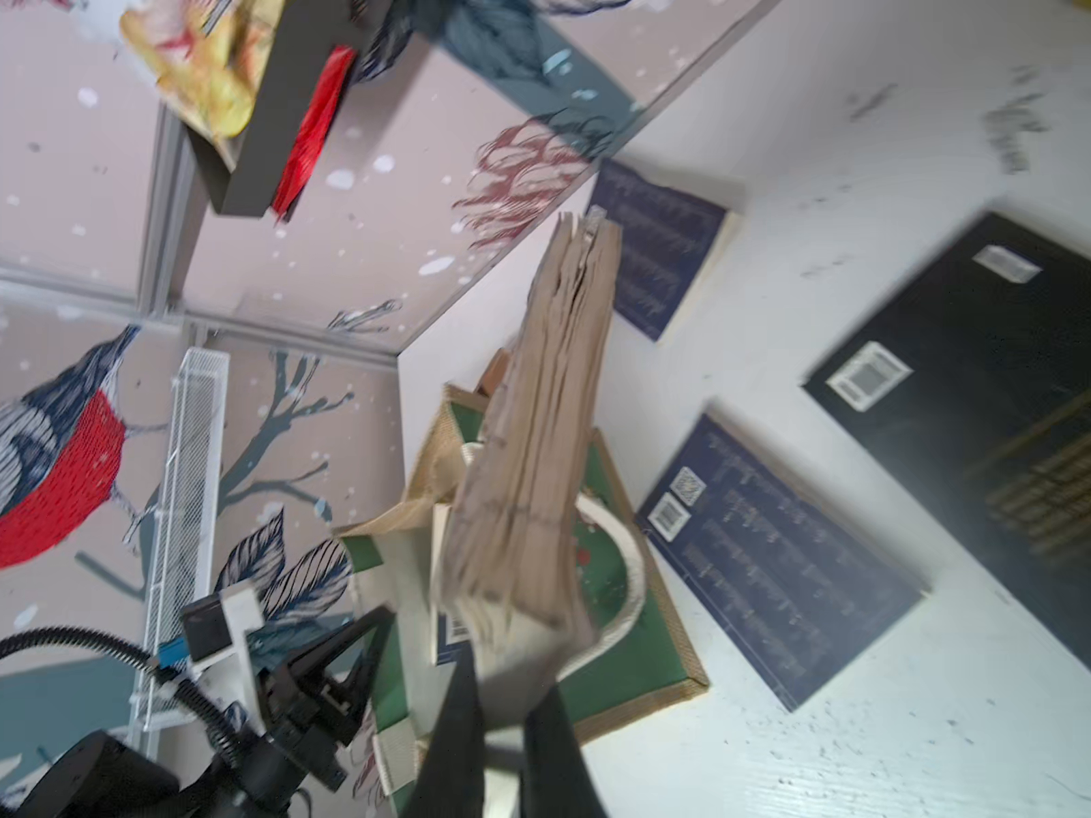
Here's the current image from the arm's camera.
Question: narrower than 7.8 inches, the navy book near column 798, row 592?
(a) Yes
(b) No
Answer: (a)

Question: What's the depth of the navy book near column 798, row 592 in this frame?
(a) 13.7 inches
(b) 7.5 inches
(c) 25.1 inches
(d) 46.2 inches
Answer: (a)

